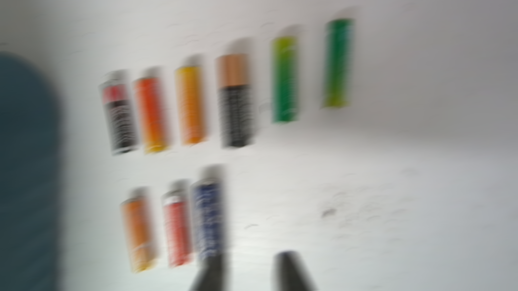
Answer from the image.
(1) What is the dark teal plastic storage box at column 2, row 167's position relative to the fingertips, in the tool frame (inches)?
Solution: left by 4.6 in; up by 0.4 in; forward by 1.6 in
